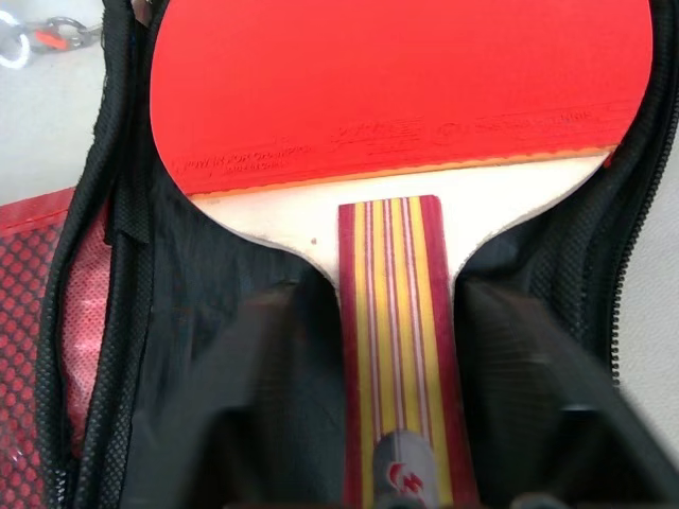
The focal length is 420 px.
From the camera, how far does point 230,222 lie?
0.358ft

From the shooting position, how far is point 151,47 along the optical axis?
5.99 inches

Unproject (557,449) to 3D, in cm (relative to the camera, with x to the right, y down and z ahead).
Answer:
(3.3, 2.9, 6.2)

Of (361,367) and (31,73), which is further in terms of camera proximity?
(31,73)

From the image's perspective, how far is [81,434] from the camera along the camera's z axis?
0.377 ft

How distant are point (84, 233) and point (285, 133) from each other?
0.073 metres

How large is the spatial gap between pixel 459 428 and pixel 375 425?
0.054 ft

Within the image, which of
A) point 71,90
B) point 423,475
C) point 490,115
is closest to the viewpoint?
point 423,475

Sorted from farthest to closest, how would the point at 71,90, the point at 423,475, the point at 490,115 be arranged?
the point at 71,90 > the point at 490,115 > the point at 423,475

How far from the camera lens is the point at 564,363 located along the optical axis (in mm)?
65

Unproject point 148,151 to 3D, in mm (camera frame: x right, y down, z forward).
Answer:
(-56, -31, 125)

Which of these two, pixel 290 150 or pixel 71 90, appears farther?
pixel 71 90

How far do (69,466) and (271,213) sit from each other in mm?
88

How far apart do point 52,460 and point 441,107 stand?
5.53 inches

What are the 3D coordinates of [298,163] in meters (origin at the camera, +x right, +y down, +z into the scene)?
(-0.010, -0.024, 0.113)

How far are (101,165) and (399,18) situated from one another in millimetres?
102

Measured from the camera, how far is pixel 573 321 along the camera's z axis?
0.103 metres

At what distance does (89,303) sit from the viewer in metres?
0.126

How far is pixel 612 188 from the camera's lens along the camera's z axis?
0.364 feet

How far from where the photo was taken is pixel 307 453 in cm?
9.0

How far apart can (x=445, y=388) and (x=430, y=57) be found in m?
0.087

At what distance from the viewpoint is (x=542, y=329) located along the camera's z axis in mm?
70

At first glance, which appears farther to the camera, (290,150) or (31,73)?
(31,73)
